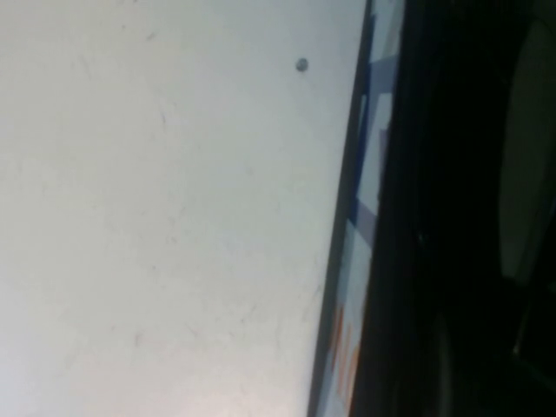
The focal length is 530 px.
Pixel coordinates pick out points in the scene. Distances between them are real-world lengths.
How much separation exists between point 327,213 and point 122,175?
57mm

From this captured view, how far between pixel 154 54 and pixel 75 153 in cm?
3.4

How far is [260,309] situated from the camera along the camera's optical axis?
0.499ft

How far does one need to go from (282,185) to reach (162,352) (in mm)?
60

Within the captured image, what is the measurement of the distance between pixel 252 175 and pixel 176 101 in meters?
0.028

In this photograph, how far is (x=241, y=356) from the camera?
155mm

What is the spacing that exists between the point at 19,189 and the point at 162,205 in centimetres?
3.8

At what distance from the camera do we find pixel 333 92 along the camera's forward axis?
140 mm

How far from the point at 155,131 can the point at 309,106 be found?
42mm

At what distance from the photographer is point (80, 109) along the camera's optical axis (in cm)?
14.0

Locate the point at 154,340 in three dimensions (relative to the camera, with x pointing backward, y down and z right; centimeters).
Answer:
(-15.4, 3.5, -3.6)

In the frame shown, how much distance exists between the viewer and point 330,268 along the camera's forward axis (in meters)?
0.149

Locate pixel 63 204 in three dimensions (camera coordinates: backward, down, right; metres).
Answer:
(-0.145, -0.004, -0.058)

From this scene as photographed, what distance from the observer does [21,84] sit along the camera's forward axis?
13.8cm

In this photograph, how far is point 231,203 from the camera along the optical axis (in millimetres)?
146

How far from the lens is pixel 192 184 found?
0.145 metres

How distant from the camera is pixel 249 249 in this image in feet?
0.487

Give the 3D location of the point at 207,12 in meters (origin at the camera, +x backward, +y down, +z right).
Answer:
(-0.136, -0.053, -0.018)
